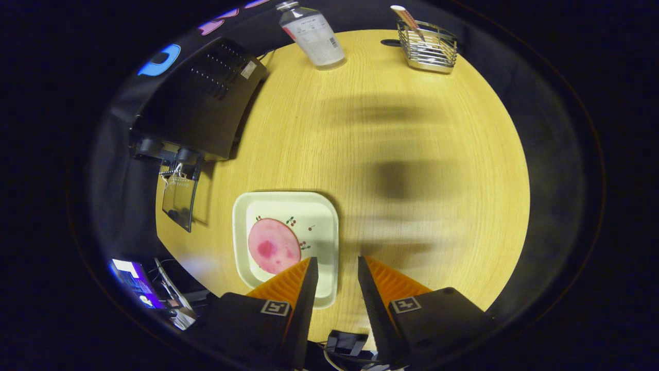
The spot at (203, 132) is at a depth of 167 mm.
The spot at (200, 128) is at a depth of 160 mm.
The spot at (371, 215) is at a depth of 166 mm.
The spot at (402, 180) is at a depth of 159 mm.
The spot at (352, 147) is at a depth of 182 mm.
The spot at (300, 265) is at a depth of 130 mm.
